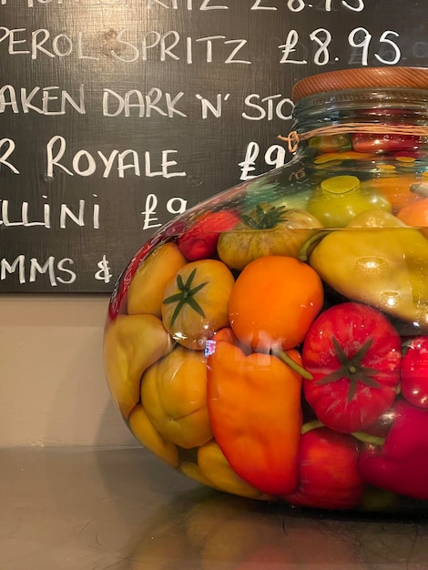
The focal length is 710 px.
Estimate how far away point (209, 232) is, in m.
0.593
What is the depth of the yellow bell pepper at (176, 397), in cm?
54.3
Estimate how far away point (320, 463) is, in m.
0.512
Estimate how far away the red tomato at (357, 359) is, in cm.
49.1
